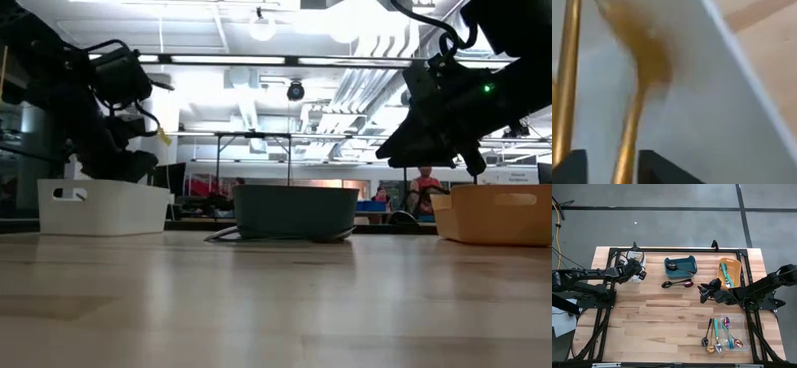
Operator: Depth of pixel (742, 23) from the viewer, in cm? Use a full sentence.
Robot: Pixel (742, 23) is at a depth of 20.6 cm.
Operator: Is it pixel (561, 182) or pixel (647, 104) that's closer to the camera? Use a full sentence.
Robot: Out of pixel (561, 182) and pixel (647, 104), closest to the camera is pixel (561, 182).
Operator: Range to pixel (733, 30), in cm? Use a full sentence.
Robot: The distance between the camera and pixel (733, 30) comes out to 20.5 cm.
